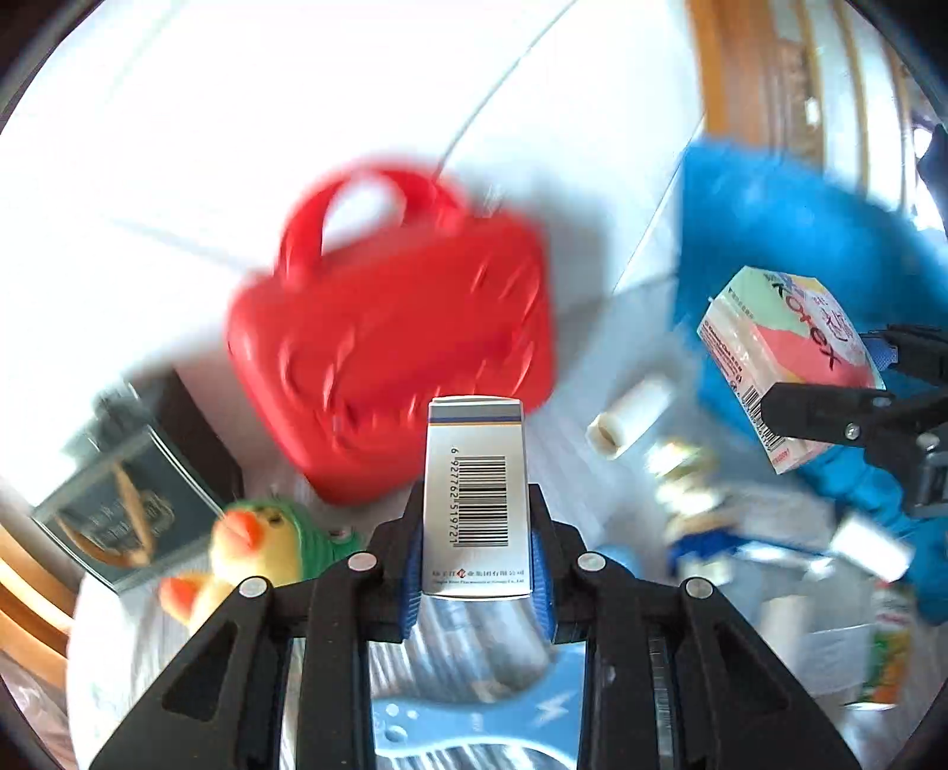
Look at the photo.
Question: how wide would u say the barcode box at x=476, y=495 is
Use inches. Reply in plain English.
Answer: The barcode box at x=476, y=495 is approximately 1.2 inches in width.

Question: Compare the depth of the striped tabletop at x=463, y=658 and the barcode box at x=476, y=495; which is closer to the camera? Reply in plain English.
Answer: Between the striped tabletop at x=463, y=658 and the barcode box at x=476, y=495, the lens is nearest to the barcode box.

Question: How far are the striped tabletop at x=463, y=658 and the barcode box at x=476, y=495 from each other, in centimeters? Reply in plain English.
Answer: The 3D distance between the striped tabletop at x=463, y=658 and the barcode box at x=476, y=495 comes to 21.3 centimeters.

